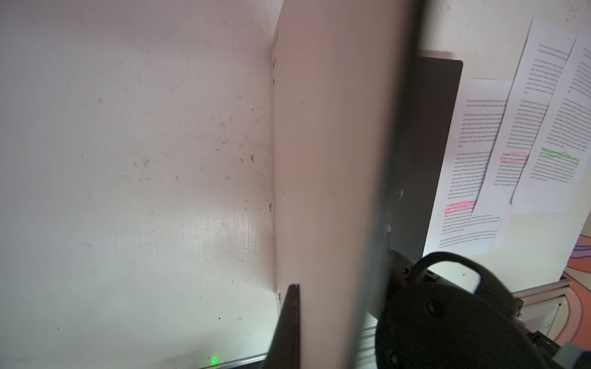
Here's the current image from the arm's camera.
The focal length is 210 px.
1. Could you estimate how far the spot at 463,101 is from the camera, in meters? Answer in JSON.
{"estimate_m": 0.309}
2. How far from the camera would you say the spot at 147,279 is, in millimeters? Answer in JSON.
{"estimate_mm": 246}
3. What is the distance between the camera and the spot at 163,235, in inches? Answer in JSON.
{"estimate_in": 9.4}
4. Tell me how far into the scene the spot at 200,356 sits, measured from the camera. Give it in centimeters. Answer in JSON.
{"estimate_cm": 29.6}
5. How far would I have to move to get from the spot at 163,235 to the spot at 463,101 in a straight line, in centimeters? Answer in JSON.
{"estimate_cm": 44.3}
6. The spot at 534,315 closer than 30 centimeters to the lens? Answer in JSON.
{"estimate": false}
